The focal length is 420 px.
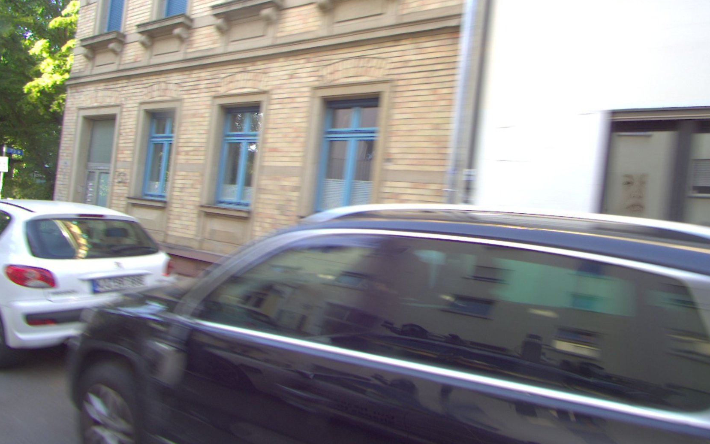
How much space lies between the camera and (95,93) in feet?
33.4

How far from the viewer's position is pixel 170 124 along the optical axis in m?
8.99

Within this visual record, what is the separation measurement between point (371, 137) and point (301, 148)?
3.82ft

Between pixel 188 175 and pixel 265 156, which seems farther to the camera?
pixel 188 175

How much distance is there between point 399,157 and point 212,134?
155 inches

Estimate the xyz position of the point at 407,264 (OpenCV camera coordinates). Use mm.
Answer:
(196, 151, 1557)

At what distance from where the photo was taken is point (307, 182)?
6.61 metres

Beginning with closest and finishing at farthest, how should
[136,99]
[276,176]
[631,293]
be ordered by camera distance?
[631,293] < [276,176] < [136,99]

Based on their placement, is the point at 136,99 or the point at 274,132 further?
the point at 136,99

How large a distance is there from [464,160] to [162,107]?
6.48 meters

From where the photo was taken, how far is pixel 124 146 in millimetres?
9416

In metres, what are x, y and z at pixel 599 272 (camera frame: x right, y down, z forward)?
(0.74, 0.15, 1.26)

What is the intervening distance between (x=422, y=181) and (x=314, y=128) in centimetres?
205

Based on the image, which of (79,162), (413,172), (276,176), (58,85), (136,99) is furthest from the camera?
(58,85)

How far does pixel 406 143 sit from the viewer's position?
5.74 m

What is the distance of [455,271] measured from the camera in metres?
1.48

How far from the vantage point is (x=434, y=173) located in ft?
18.0

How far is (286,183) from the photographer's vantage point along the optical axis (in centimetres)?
684

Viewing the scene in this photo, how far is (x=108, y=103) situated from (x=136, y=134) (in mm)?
1430

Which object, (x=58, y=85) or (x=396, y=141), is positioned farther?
(x=58, y=85)

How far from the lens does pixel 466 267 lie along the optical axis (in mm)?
1457

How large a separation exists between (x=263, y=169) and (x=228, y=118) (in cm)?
161

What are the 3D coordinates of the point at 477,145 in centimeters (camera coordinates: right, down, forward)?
(152, -91, 521)
